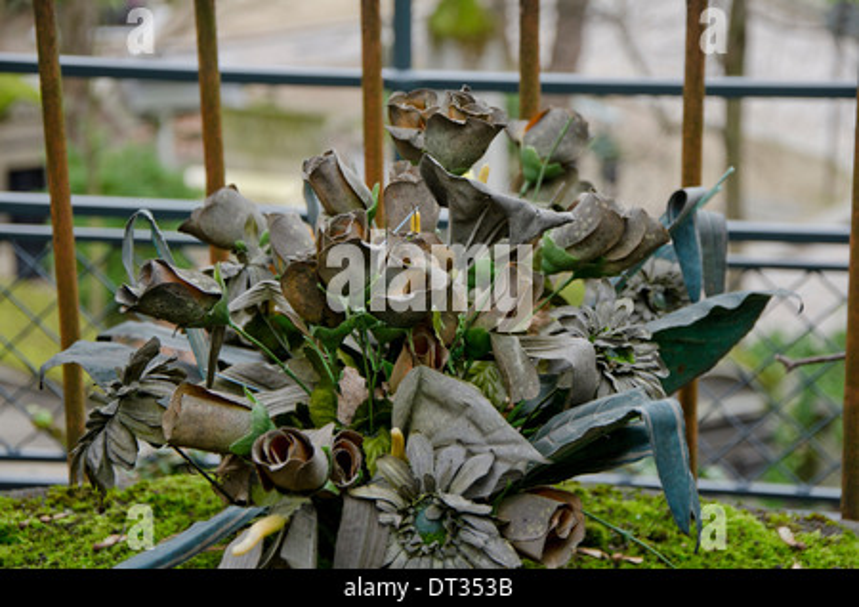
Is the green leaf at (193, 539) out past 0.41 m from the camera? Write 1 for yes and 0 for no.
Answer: 1
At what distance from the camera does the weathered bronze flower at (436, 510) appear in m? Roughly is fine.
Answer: 0.92
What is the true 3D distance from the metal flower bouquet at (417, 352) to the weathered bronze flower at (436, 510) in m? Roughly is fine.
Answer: 0.12
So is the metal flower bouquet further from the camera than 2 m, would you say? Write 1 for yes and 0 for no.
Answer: 0
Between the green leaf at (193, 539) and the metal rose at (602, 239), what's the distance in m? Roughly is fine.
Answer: 0.32
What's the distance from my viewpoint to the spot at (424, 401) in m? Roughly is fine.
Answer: 0.96
